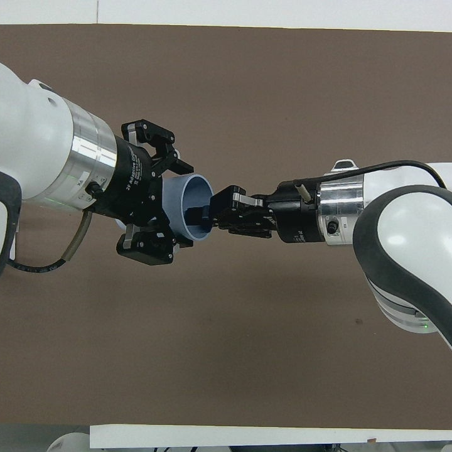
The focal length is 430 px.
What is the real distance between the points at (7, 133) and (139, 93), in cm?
65.2
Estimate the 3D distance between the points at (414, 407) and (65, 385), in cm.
66.7
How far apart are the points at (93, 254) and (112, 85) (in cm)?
34.7
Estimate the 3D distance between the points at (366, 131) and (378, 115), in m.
0.041
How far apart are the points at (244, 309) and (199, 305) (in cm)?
8.9
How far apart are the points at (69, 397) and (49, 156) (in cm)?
67.4
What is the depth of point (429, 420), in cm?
81.7
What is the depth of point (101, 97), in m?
0.873
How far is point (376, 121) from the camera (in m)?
0.876
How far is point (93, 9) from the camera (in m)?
0.887
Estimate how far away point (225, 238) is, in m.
0.847
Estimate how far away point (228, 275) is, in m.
0.844
